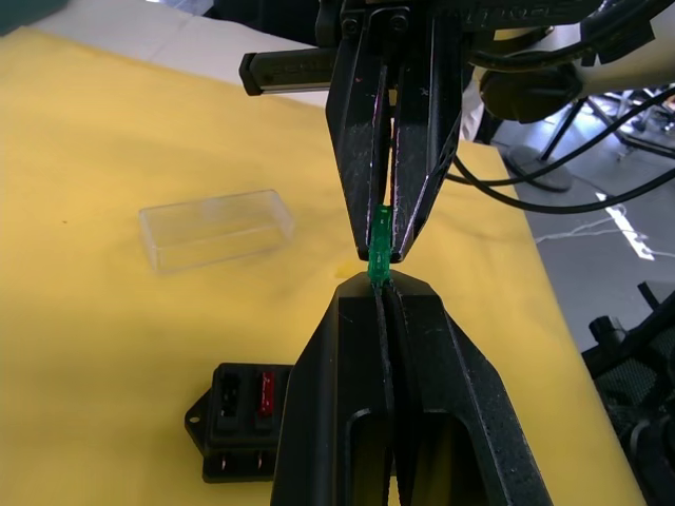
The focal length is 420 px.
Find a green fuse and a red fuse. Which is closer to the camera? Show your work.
Green fuse: at (381, 234), depth ≈ 9.1 cm
Red fuse: at (266, 410), depth ≈ 17.5 cm
Depths: 9.1 < 17.5
Closer to the camera: green fuse
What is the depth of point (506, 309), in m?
0.301
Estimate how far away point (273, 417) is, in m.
0.175
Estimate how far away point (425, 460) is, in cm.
6.1
